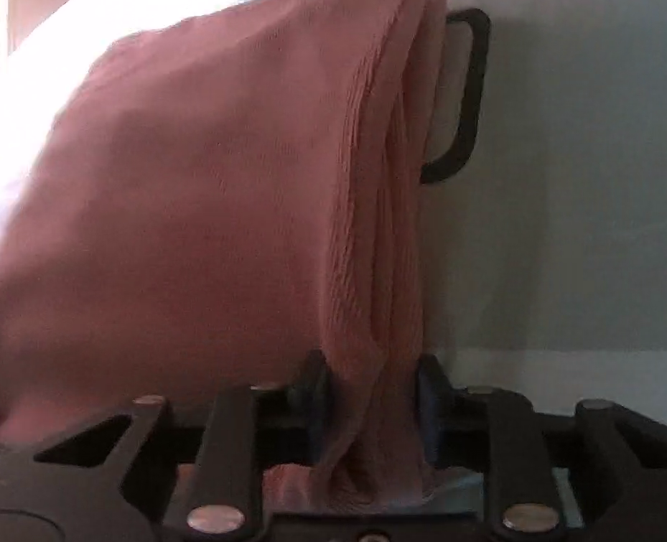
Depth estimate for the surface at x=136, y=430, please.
It's 83 mm away.
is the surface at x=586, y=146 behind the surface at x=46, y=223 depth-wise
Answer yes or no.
no
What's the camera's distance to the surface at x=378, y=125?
Its depth is about 172 mm.
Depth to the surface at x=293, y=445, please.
Roughly 98 mm.
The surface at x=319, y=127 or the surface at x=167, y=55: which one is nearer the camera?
The surface at x=319, y=127 sits closer.
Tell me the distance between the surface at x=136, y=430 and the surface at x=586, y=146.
I'd say 175 mm.
